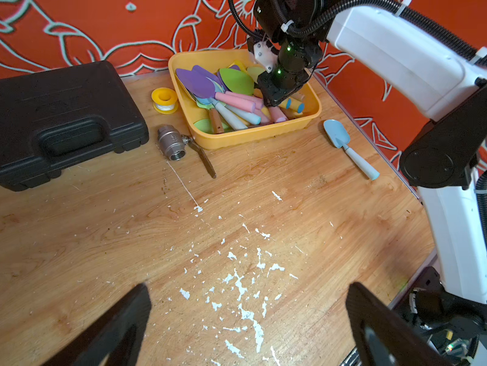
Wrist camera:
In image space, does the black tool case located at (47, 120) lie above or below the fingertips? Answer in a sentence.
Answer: In the shot, the black tool case located at (47, 120) is above the fingertips.
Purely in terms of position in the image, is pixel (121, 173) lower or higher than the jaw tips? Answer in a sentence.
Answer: In the image, pixel (121, 173) appears higher than the jaw tips.
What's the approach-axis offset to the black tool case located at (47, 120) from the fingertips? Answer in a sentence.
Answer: The approach-axis offset between the TCP and the black tool case located at (47, 120) is 290 millimeters.
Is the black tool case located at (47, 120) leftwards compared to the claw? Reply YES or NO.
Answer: YES
